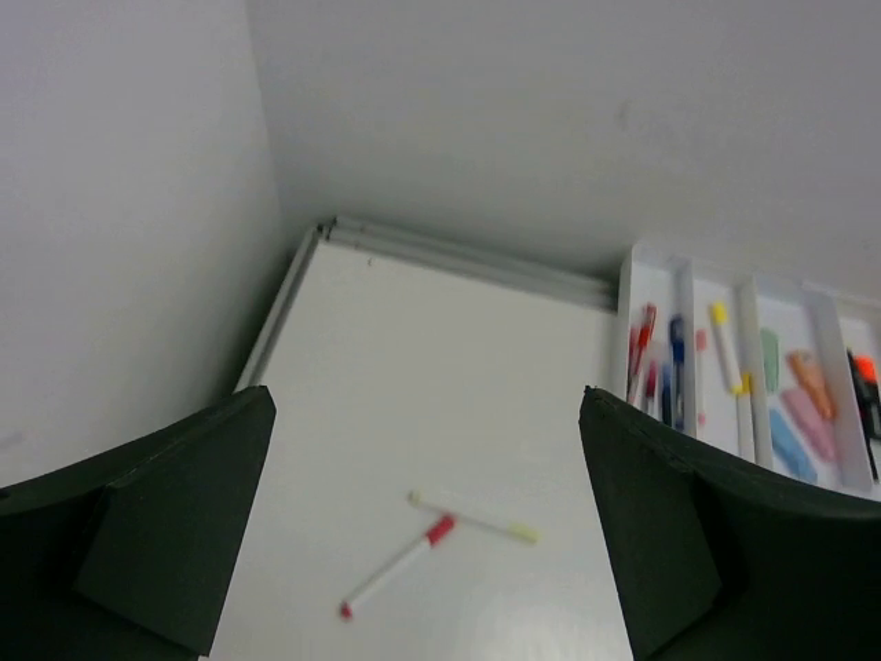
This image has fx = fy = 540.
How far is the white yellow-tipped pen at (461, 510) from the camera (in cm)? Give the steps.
Physical span ≈ 12.6 cm
Opposite edges: (409, 493), (537, 536)
Apparent span = √((537 − 409)² + (536 − 493)²) = 135 px
Distance = focal length × physical span ÷ apparent span = 540 × 12.6 ÷ 135 = 50.4 cm
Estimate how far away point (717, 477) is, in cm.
8.2
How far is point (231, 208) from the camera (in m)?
0.58
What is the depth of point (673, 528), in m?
0.09
